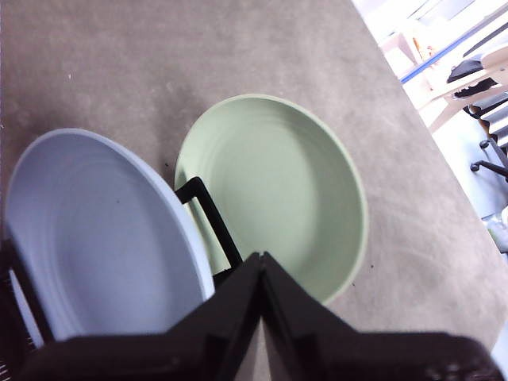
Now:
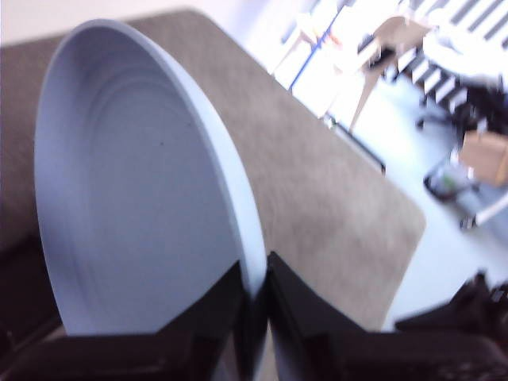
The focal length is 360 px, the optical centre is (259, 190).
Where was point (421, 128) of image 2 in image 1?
[475, 171]
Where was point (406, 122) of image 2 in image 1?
[463, 160]
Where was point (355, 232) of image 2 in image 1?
[454, 289]
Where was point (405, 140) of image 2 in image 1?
[457, 178]
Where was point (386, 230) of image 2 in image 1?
[482, 295]
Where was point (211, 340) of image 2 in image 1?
on the gripper
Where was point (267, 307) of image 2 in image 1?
on the gripper
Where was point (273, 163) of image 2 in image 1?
[388, 184]
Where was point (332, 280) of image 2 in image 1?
hidden
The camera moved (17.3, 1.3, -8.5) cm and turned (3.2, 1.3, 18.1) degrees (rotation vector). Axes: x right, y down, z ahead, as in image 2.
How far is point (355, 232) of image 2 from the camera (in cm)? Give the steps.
In image 1: (454, 289)
Lens distortion: small
With the camera's turn undone = (454, 289) rotated by (-3.2, -1.3, -18.1) degrees = (470, 245)
Parallax in x = 470 − 355 = 115 px
Pixels from centre = 470 − 259 = 211 px
Depth = (focal length × move right − pixels from centre × move ahead) / parallax = (360 × 17.3 − 211 × (-8.5)) / 115 = (6228 − (-1793.5)) / 115 = 8021.5 / 115 = 69.8 cm
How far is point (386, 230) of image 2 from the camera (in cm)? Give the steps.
In image 1: (482, 295)
Lens distortion: small
With the camera's turn undone = (482, 295) rotated by (-3.2, -1.3, -18.1) degrees = (498, 241)
Parallax in x = 498 − 386 = 112 px
Pixels from centre = 498 − 259 = 239 px
Depth = (focal length × move right − pixels from centre × move ahead) / parallax = (360 × 17.3 − 239 × (-8.5)) / 112 = (6228 − (-2031.5)) / 112 = 8259.5 / 112 = 73.7 cm
